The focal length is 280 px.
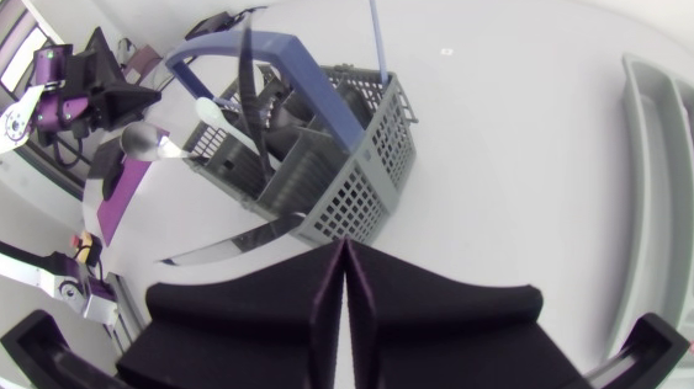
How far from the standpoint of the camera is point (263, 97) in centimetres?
29.3

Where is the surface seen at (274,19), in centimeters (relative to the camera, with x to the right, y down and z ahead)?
(-21.8, -51.4, 69.0)

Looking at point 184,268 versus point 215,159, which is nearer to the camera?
point 215,159

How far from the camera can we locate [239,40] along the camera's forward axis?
0.448ft

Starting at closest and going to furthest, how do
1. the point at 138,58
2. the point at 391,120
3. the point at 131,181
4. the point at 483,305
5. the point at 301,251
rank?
the point at 483,305 < the point at 391,120 < the point at 301,251 < the point at 131,181 < the point at 138,58

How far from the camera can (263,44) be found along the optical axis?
0.13 meters

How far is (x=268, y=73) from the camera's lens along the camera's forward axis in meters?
0.30

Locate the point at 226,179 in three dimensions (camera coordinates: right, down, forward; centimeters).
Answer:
(-13.2, -1.5, 28.6)

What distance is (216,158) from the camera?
27.3 centimetres

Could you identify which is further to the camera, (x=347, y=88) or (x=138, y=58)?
(x=138, y=58)

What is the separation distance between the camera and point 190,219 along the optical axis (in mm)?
412

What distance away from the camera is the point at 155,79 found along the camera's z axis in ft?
3.17

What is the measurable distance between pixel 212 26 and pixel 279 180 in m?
0.96

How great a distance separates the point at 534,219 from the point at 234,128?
31.5 cm

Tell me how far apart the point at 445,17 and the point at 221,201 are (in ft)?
1.62

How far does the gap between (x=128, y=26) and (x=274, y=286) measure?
2576 millimetres

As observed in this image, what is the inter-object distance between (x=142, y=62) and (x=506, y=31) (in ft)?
7.60

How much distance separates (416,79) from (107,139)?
53.60 inches

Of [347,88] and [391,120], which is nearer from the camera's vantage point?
[391,120]

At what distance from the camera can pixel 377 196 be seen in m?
0.24

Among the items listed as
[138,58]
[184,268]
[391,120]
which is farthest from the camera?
[138,58]

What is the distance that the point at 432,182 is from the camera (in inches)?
11.28

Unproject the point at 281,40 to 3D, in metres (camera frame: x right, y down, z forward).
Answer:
(-0.033, -0.078, 0.124)
